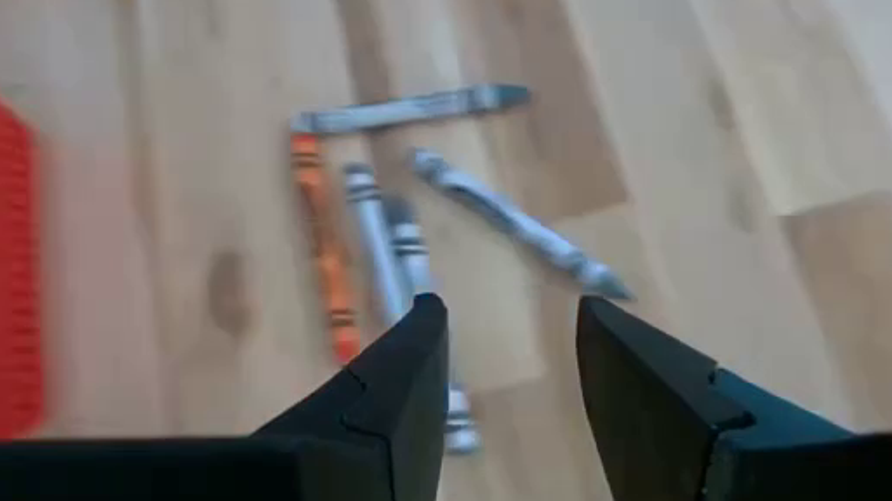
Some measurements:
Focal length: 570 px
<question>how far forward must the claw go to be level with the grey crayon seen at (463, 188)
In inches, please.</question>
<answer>Roughly 4.0 inches</answer>
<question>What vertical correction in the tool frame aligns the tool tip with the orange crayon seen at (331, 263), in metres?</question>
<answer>0.030 metres down</answer>
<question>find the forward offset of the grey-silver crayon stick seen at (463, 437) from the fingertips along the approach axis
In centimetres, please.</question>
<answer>Roughly 5.5 centimetres</answer>
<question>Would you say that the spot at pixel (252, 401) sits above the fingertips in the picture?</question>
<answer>No</answer>
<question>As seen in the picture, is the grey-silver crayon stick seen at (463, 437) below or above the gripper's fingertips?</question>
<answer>Below</answer>
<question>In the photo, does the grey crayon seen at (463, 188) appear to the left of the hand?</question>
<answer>Yes</answer>
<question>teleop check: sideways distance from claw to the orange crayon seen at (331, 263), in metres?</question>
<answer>0.060 metres to the left</answer>
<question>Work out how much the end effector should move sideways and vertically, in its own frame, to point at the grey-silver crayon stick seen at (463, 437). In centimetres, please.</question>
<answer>1.2 centimetres to the left / 7.7 centimetres down</answer>
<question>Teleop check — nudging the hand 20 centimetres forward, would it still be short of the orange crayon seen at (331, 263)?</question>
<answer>No</answer>
